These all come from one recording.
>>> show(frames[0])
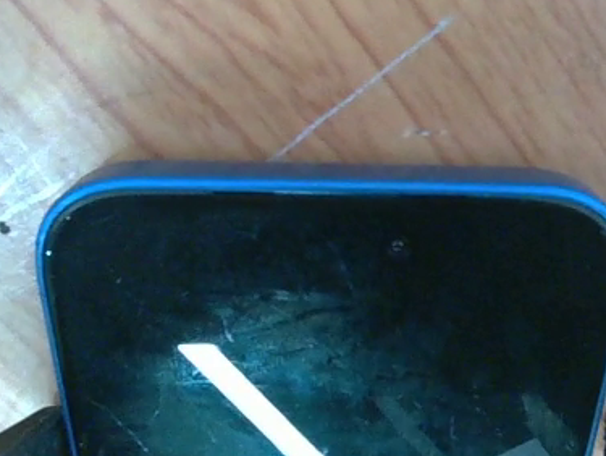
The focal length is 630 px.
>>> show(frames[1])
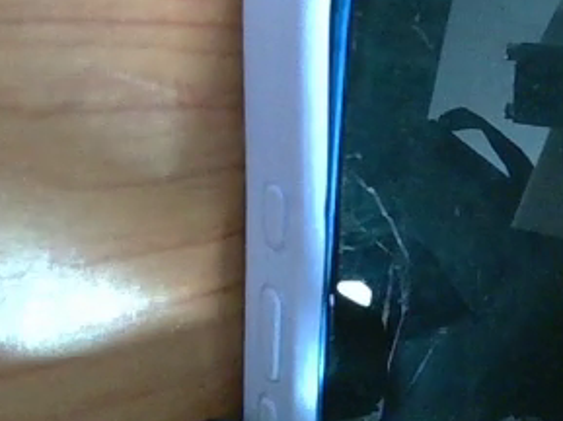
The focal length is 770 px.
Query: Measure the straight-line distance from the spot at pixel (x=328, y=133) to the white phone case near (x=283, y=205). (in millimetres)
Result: 9
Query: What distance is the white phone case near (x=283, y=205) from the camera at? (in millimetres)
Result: 81
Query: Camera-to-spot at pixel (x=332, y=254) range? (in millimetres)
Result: 82
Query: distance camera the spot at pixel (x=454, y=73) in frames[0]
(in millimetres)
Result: 75
